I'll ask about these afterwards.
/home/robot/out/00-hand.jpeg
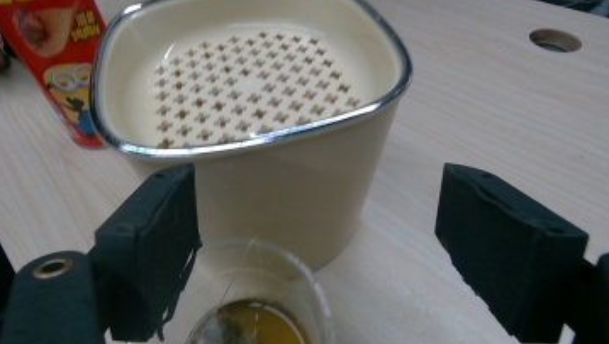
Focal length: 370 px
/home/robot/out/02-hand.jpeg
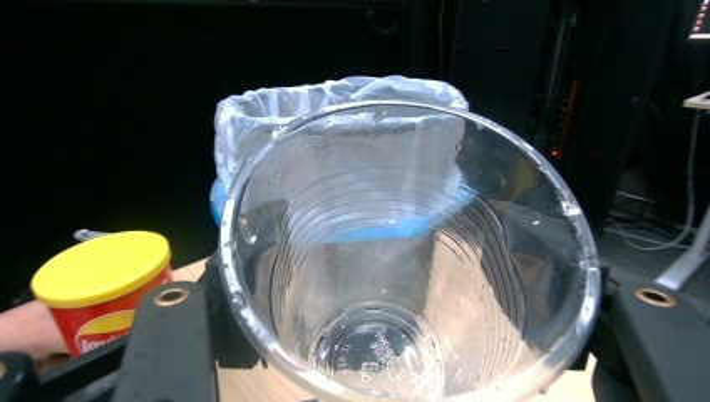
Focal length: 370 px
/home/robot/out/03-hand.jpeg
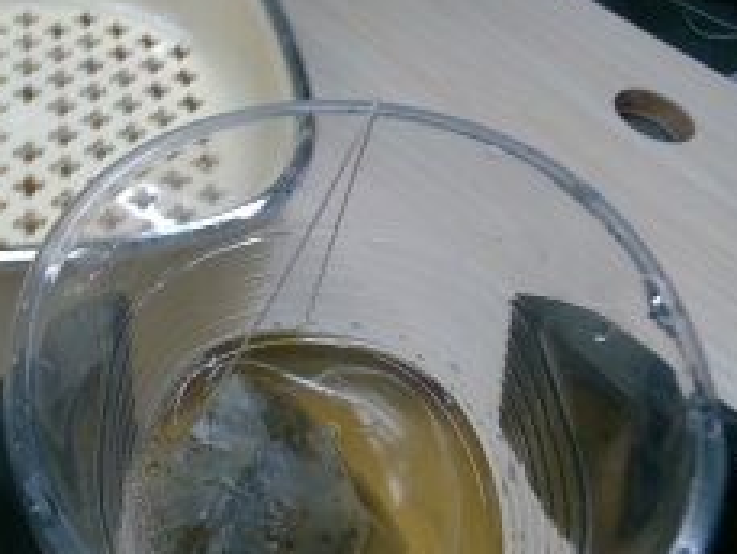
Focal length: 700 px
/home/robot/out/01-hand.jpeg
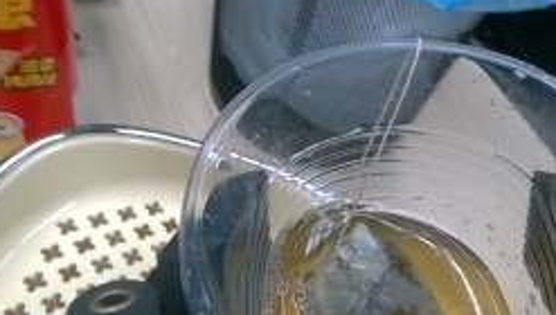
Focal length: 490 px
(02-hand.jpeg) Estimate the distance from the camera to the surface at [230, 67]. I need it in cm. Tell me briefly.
Maybe 119.6cm.

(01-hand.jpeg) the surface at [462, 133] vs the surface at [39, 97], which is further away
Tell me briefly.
The surface at [39, 97] is farther.

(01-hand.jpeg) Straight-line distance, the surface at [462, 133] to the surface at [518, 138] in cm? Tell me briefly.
approx 1.7cm

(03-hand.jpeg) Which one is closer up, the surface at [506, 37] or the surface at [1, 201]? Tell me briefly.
Should be the surface at [1, 201].

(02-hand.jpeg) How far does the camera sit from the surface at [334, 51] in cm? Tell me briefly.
Around 143.0cm.

